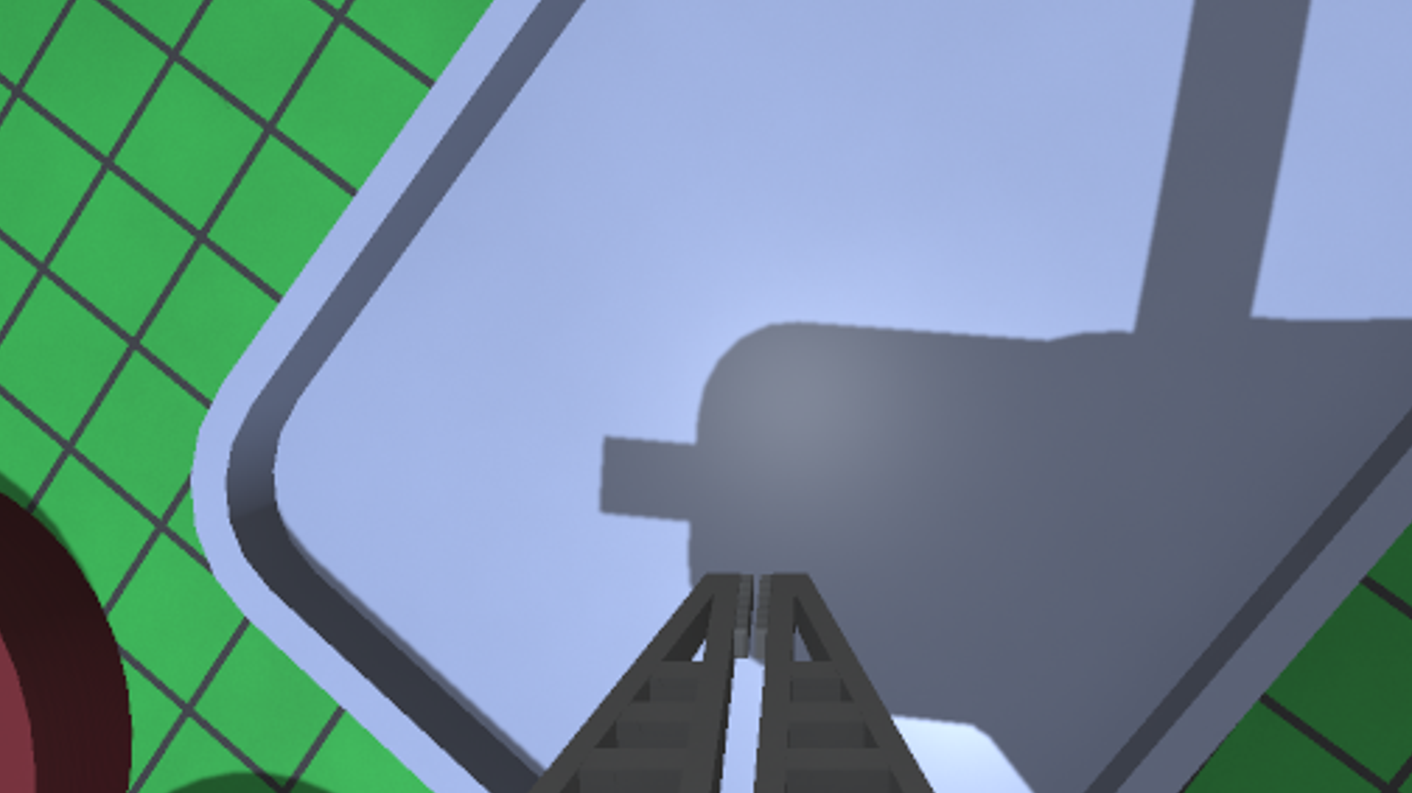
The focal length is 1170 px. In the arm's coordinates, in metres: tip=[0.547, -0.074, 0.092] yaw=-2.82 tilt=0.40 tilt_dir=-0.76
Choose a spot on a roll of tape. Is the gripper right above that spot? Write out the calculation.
Roll of tape: pixel (7, 729)
Spot straight below the gripper: (821, 525)
Gap right in the image: about -0.156 m
Gap up in the image: about -0.042 m
Image right, in the arm's axes = (cos(yaw), sin(yaw)) = (cos(-2.82), sin(-2.82)) = (-0.949, -0.316)
Image up, in the arm's axes = (-sin(yaw), cos(yaw)) = (0.316, -0.949)
Move = gap right * image right + gap up * image up = -0.156 * (-0.949, -0.316) + (-0.042) * (0.316, -0.949) = (0.135, 0.089) m
New position = tip + move = (0.547, -0.074) + (0.135, 0.089) = (0.682, 0.015) m
Length of the move = sqrt(0.135^2 + 0.089^2) = 0.162 m
Lined up (within 0.02 m)? 0.162 >= 0.02, so no
